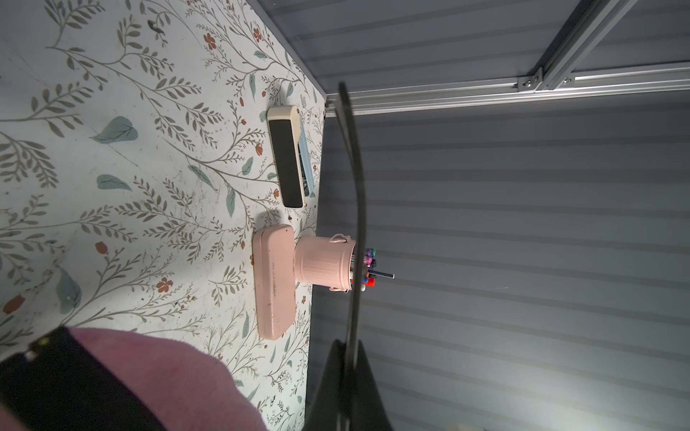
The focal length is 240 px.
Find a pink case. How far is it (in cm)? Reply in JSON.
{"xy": [274, 240], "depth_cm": 35.4}
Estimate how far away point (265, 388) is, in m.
0.40
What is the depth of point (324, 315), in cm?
60.8
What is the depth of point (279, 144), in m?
0.38
